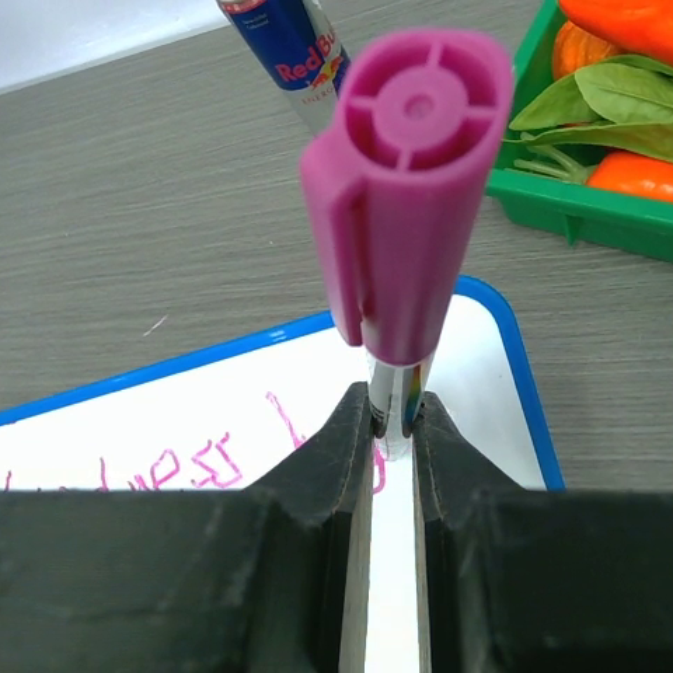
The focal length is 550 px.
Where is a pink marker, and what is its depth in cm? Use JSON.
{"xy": [394, 174], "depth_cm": 4.4}
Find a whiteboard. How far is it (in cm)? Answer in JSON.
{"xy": [204, 419], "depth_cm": 20.6}
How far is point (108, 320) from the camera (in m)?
0.444
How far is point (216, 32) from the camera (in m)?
0.543
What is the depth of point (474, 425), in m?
0.182
